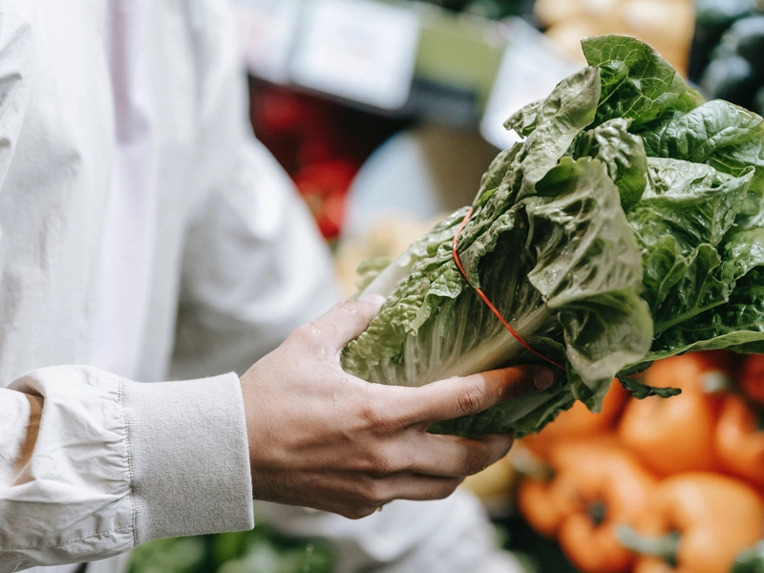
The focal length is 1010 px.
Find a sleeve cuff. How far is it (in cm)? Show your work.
Location: (188, 457)
Edge pixels: (180, 383), (196, 534)
Size in the image = √((196 − 180)² + (534 − 383)²) = 152 px
Physical size ≈ 8.5 cm
Depth = focal length × physical size ÷ size in the image = 1010 × 8.5 ÷ 152 = 56.5 cm
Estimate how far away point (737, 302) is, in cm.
57.8
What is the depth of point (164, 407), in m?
0.56
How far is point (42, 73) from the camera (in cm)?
61.6
